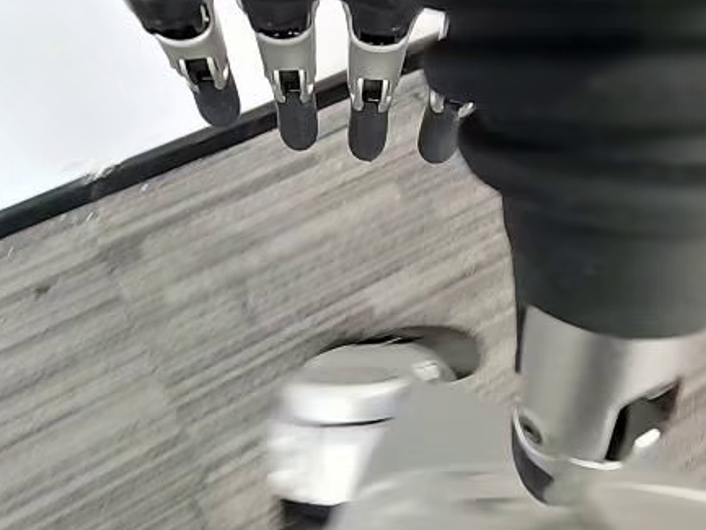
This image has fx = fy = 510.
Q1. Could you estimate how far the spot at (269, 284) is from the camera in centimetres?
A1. 59.8 cm

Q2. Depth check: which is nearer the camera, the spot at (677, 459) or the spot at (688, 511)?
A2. the spot at (688, 511)

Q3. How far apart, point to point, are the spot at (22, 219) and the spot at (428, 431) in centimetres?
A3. 54.6 cm

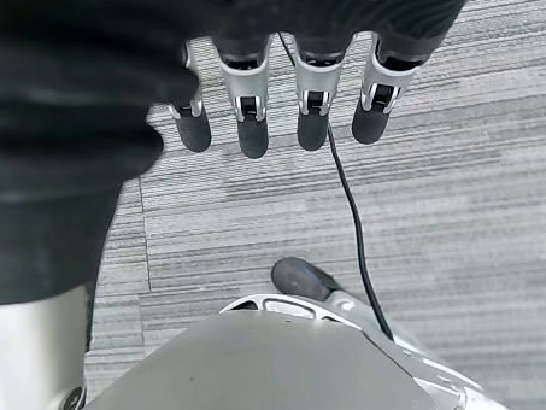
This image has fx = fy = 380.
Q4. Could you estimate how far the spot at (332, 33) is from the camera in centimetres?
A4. 9.3 cm

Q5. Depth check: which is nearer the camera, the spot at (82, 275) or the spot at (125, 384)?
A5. the spot at (82, 275)

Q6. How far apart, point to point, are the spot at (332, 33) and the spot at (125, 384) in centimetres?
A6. 10.0 cm

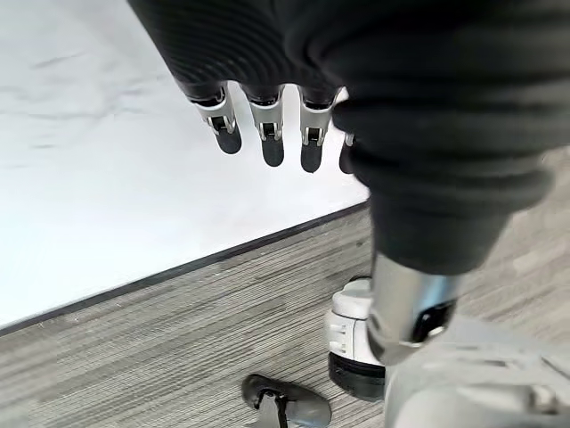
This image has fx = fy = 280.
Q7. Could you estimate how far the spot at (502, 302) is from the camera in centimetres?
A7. 59.9 cm

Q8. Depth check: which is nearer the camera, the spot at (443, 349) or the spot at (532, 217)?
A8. the spot at (443, 349)

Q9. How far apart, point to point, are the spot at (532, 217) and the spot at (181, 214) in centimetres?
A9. 74.5 cm

